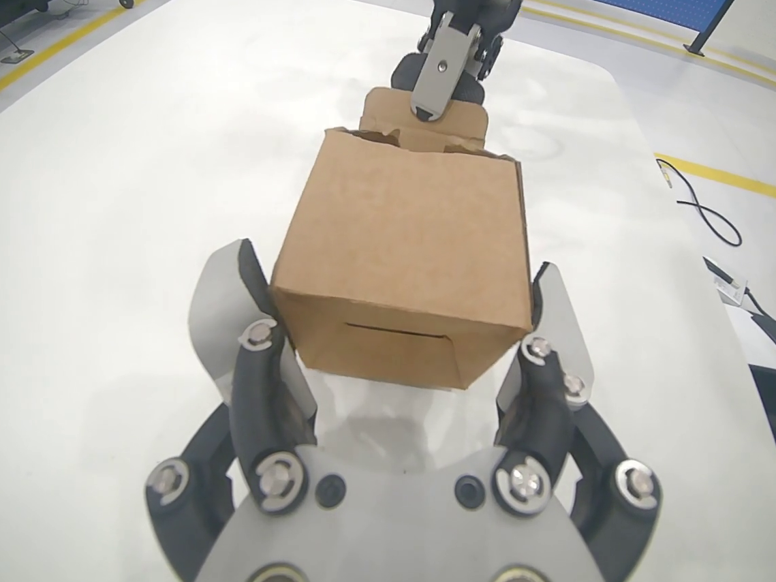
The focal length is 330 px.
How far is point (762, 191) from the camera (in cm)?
142.5
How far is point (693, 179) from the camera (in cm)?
140.3
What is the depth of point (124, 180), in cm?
21.3
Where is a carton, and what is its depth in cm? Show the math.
Location: (405, 245)
Endpoints: (283, 243), (529, 285)
Size in the image = sqrt((529 - 283)^2 + (285 - 243)^2) = 250 px
True size: about 7.7 cm
Depth = focal length * true size / size in the image = 330 * 7.7 / 250 = 10.2 cm
